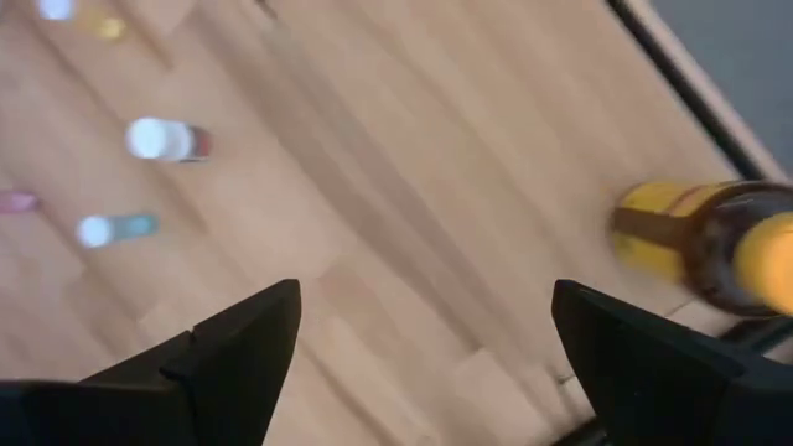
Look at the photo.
### Grasp planning: width of the white cap at (94, 229)?
Just about 3.2 cm.

### need distance the bottle at (706, 233) to the white cap at (94, 229)
Approximately 44.4 cm.

